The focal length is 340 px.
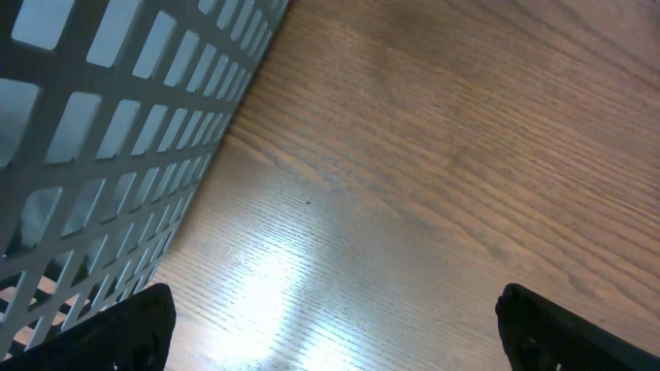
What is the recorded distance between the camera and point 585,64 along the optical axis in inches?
11.59

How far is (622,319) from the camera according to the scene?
315 millimetres

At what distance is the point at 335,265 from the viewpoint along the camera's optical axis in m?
0.330

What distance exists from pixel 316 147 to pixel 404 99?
94 millimetres

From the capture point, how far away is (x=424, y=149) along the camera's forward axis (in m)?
0.313

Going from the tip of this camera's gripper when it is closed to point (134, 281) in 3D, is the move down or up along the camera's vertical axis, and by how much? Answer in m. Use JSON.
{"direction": "down", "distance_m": 0.038}

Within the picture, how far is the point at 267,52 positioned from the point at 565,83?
27.3 cm

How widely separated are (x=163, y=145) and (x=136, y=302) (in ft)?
0.406

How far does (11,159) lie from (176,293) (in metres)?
0.286

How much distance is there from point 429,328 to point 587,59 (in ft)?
0.942

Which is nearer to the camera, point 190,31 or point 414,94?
point 190,31

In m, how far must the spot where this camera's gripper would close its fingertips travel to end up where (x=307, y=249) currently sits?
0.238

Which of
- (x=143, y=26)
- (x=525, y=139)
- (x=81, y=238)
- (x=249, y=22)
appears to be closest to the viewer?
(x=143, y=26)

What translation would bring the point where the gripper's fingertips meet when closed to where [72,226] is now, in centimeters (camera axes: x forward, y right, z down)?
(4.2, -10.6, -1.7)

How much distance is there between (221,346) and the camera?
348mm

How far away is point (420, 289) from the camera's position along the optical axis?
1.072 ft

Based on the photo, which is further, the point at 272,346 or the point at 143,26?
the point at 272,346

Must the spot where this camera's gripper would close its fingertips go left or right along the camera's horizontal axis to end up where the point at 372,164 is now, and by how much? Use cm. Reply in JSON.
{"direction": "right", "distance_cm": 3.9}

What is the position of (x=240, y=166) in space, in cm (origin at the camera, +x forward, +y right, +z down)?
(32.6, -8.9, -2.0)

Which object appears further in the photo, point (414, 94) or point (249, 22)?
point (414, 94)

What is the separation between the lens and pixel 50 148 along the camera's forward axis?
0.105 meters

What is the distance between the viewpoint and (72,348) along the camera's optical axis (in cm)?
6.4

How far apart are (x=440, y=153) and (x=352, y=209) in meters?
0.099

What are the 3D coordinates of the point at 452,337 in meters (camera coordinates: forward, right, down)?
(0.329, 0.118, 0.149)

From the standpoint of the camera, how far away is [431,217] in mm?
319

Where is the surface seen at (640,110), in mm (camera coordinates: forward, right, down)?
(295, 274, -68)

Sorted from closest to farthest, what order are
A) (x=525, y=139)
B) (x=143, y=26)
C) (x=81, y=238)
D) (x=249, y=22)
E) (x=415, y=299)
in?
(x=143, y=26) < (x=81, y=238) < (x=249, y=22) < (x=525, y=139) < (x=415, y=299)
